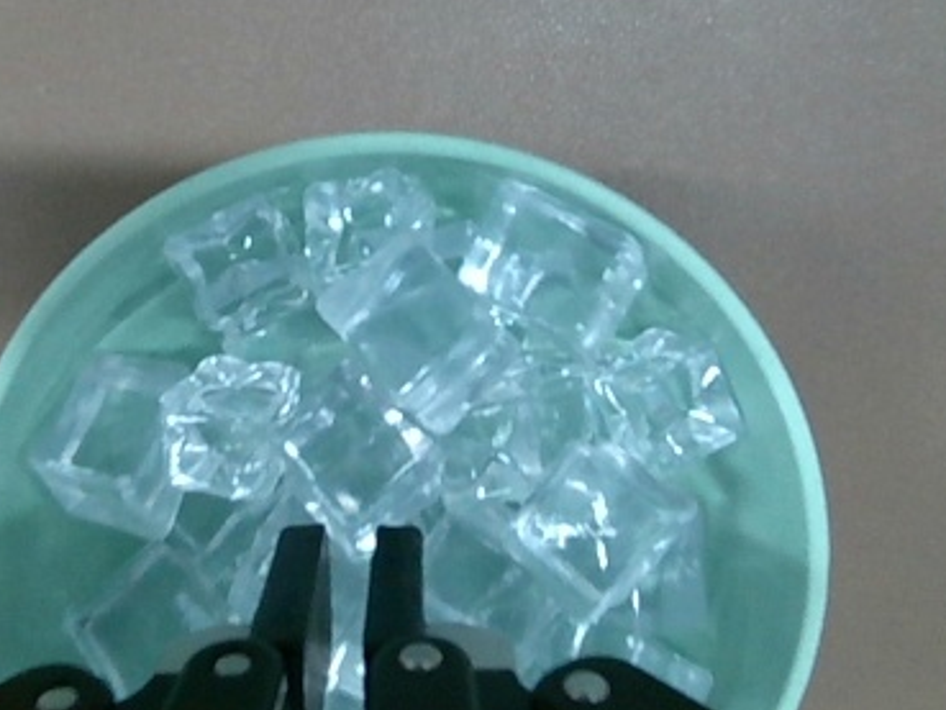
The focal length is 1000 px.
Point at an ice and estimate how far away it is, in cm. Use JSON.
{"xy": [98, 460], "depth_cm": 17.0}
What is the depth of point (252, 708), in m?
0.108
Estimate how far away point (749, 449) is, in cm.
15.8
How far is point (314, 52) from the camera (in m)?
0.197
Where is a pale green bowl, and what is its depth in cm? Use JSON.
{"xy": [26, 562], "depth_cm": 16.1}
